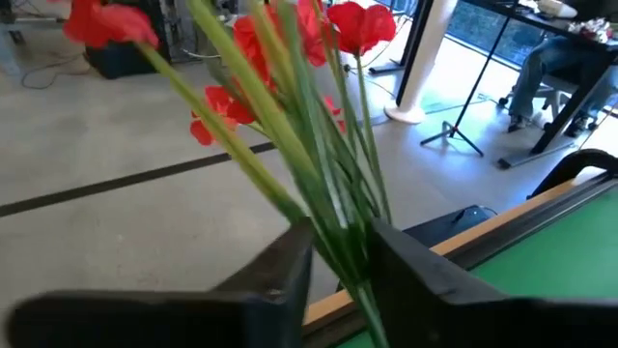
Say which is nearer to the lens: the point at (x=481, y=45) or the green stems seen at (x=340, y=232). green stems seen at (x=340, y=232)
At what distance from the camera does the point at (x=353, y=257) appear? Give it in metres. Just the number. 0.104
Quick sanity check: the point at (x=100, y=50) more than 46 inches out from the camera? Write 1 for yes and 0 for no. 1
